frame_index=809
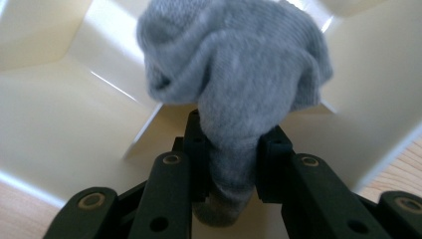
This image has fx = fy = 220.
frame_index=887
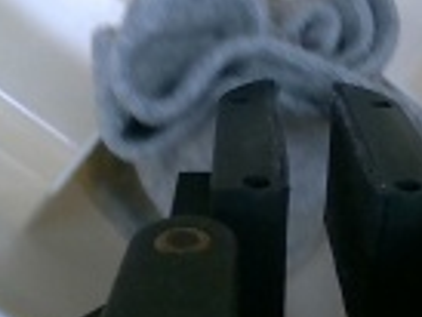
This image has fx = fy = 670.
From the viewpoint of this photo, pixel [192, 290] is 6.5 cm away.
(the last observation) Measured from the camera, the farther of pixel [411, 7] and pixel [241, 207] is pixel [411, 7].
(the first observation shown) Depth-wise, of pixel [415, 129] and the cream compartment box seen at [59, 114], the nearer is pixel [415, 129].
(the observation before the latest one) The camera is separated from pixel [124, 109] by 11.9 cm.
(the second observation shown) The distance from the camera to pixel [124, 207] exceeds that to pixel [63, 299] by 4.8 cm.
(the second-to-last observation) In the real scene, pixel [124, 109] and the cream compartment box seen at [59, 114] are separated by 3.7 cm, point to point.
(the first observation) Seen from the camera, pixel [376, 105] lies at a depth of 6.9 cm.
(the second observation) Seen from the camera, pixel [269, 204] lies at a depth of 7.8 cm.
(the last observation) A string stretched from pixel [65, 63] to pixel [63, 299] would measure 7.3 cm.
